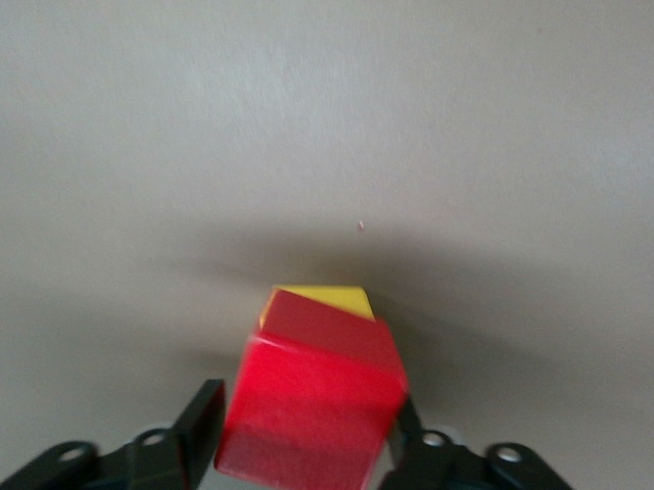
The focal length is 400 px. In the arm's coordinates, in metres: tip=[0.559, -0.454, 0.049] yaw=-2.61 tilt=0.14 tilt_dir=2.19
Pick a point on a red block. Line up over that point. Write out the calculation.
Red block: pixel (321, 393)
Going straight down, the gripper lands at: (305, 399)
Error right in the image ≈ 0.008 m
Error up in the image ≈ 0.025 m
Image right, in the arm's axes = (cos(yaw), sin(yaw)) = (cos(-2.61), sin(-2.61)) = (-0.862, -0.507)
Image up, in the arm's axes = (-sin(yaw), cos(yaw)) = (0.507, -0.862)
Move = error right × image right + error up × image up = 0.008 × (-0.862, -0.507) + 0.025 × (0.507, -0.862) = (0.006, -0.026) m
Goal = tip + move = (0.559, -0.454) + (0.006, -0.026) = (0.565, -0.480) m
Length of the move = √(0.006² + (-0.026)²) = 0.027 m
Lined up to begin with (within 0.02 m)? 0.027 ≥ 0.02, so no
